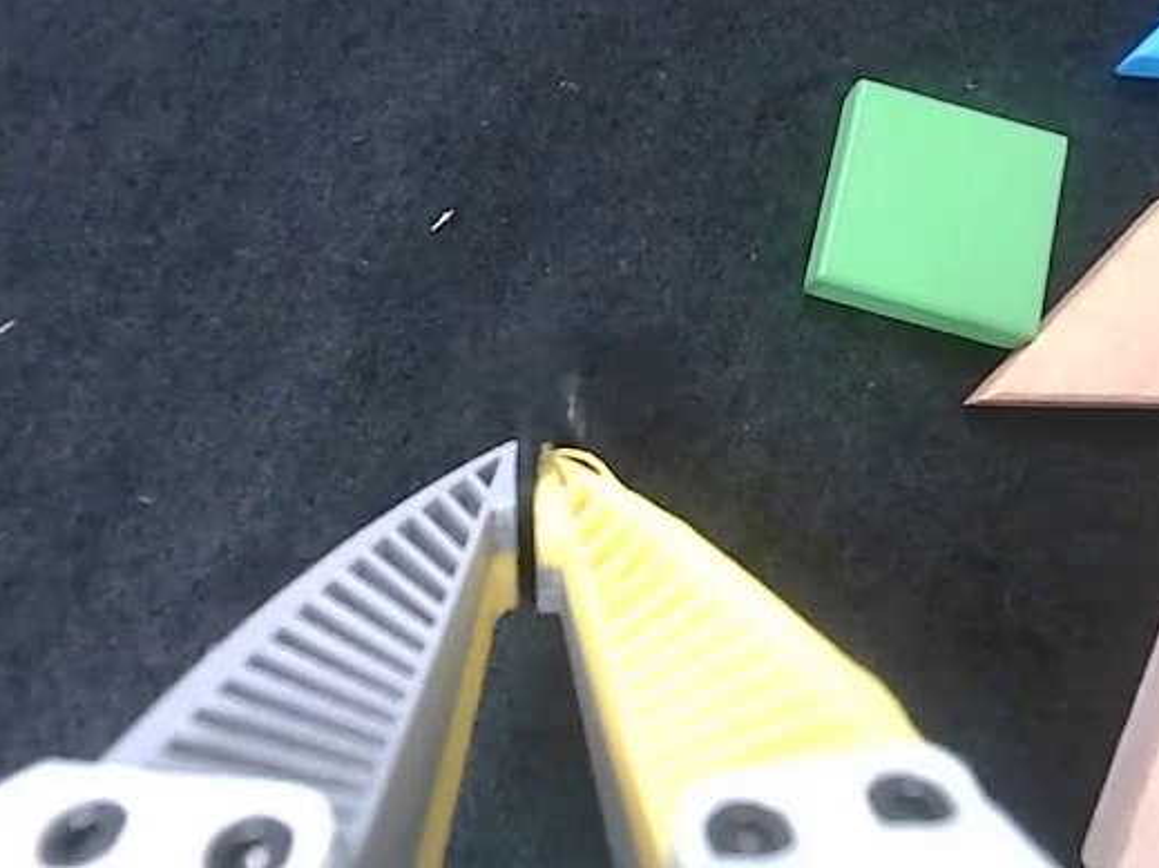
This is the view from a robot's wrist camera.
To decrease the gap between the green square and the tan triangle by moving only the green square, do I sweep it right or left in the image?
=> Right.
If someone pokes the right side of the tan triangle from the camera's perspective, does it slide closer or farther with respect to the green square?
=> Closer.
